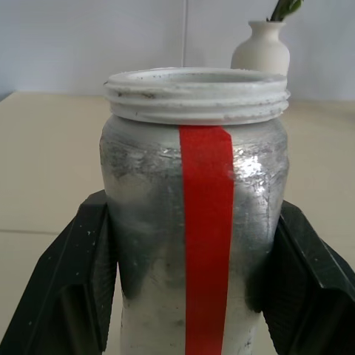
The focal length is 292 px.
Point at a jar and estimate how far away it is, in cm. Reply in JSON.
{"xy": [146, 207], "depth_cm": 6.3}
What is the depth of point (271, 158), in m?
0.062
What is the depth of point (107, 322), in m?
0.072
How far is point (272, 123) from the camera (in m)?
0.065
